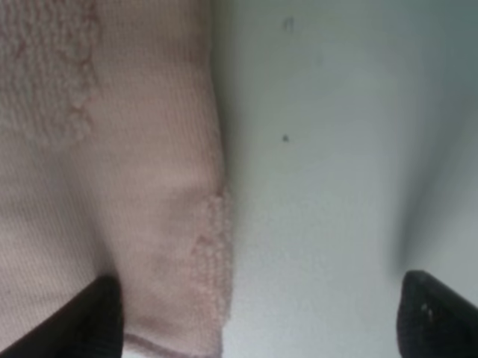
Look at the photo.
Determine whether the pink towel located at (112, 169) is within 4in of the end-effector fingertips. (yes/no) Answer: yes
